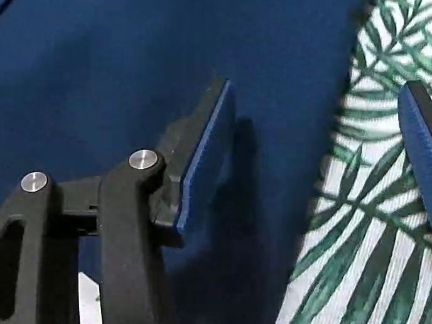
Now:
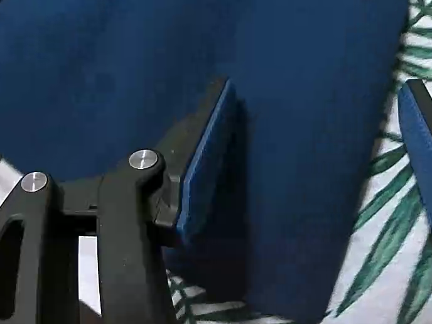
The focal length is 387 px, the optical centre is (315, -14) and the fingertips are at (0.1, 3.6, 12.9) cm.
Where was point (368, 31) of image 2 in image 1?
[309, 94]
